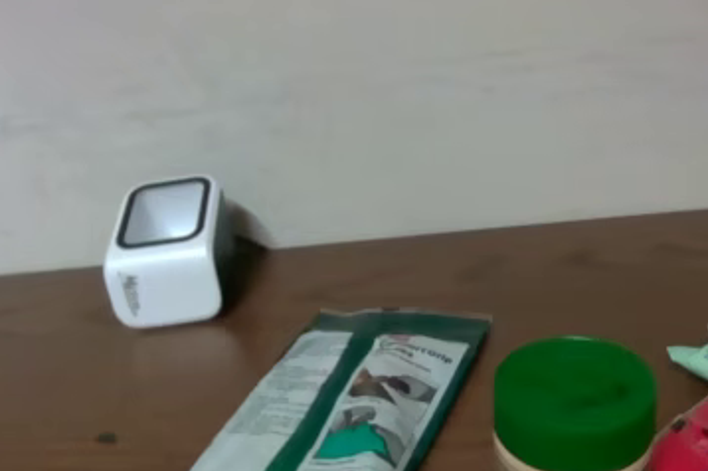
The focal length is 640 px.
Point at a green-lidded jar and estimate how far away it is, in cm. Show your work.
Position in the image: (576, 386)
Edges: (497, 453), (647, 453)
Span in the image = 647 − 497 = 150 px
Actual span ≈ 5.8 cm
Depth = focal length × actual span ÷ span in the image = 640 × 5.8 ÷ 150 = 24.7 cm
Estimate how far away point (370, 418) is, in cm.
35.1
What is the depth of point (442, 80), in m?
0.552
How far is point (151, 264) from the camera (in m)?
0.500
